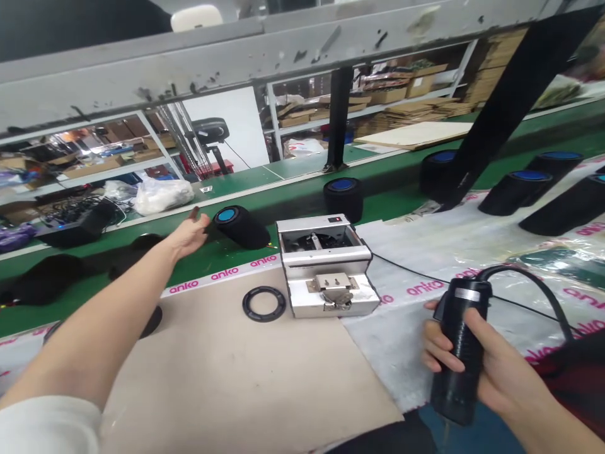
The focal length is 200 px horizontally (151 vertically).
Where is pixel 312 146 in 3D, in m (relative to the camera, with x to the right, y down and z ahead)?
(0.084, -1.075, 2.024)

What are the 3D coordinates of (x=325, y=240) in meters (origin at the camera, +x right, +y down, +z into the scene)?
(0.041, 0.033, 0.395)

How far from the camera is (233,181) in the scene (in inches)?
43.89

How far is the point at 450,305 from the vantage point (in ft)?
1.029

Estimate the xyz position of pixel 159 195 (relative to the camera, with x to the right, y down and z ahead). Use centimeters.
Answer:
(-54.6, -16.0, 66.0)

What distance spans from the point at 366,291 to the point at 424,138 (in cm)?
102.4

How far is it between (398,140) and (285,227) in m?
0.986

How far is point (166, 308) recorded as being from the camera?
353mm

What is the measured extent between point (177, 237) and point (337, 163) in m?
0.721

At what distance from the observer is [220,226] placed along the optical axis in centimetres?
40.5

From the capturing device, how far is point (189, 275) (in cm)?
52.0

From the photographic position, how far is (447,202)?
0.553 meters

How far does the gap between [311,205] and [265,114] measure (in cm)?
178.5

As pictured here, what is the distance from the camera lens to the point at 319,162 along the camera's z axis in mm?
968

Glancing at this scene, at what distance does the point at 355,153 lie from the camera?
3.371 ft

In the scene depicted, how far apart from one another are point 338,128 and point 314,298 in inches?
28.35

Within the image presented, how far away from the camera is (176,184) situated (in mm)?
704

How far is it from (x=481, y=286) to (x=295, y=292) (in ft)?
0.771
